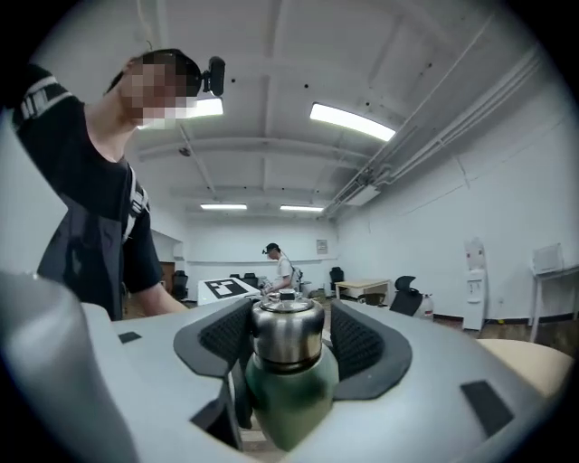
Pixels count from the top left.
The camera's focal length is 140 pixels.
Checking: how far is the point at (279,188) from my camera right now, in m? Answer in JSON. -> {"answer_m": 3.76}
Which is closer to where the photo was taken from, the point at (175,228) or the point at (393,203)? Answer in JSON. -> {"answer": "point at (393,203)"}
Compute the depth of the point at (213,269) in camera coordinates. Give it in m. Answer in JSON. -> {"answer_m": 4.31}
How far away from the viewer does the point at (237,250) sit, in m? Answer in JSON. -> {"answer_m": 4.53}
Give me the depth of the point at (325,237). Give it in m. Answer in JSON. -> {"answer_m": 5.12}
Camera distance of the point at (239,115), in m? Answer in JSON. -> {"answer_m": 1.77}
